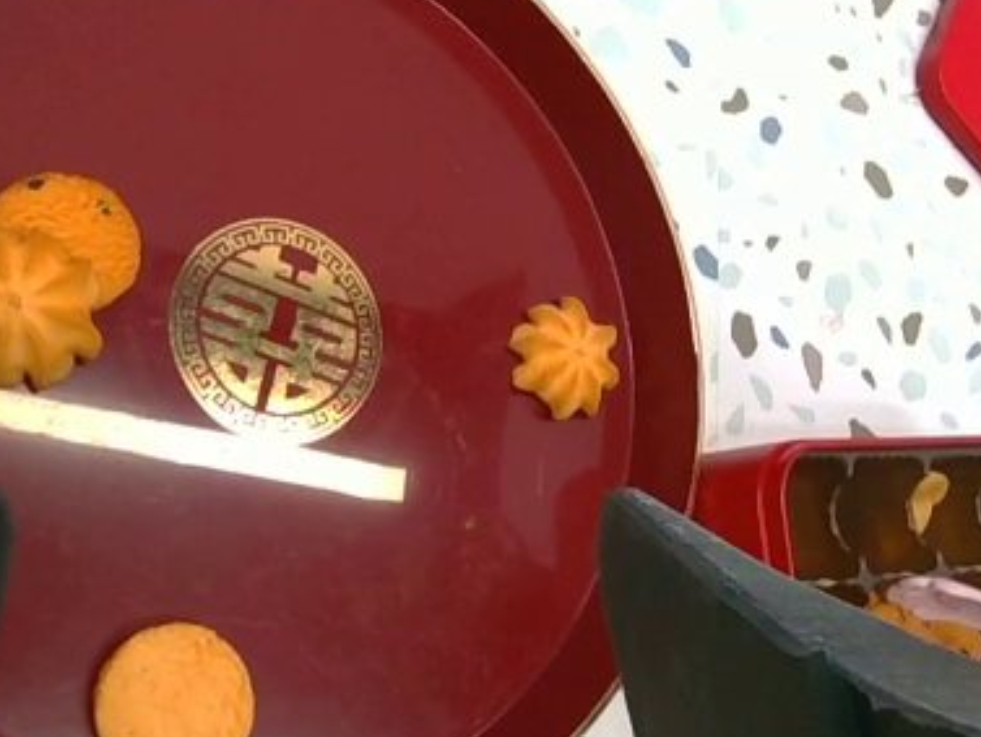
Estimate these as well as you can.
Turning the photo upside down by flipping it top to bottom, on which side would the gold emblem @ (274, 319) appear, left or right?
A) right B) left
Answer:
B
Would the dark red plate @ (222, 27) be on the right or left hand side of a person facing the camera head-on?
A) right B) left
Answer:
A
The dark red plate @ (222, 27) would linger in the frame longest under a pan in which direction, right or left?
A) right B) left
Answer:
B
